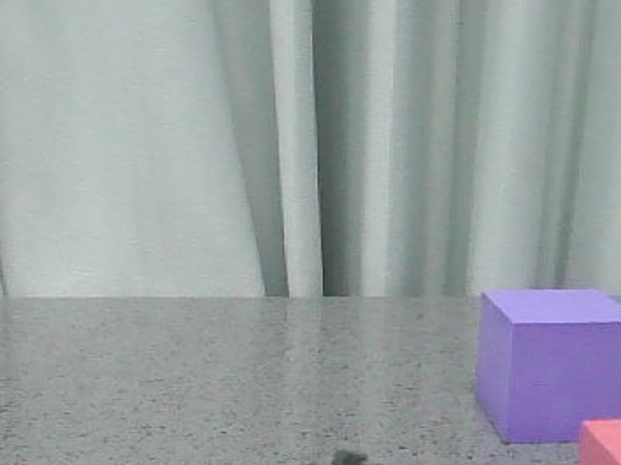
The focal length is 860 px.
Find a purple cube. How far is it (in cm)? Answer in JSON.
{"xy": [558, 350], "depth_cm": 39.4}
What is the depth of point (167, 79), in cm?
61.9
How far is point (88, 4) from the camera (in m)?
0.60
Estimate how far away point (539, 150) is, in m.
0.65
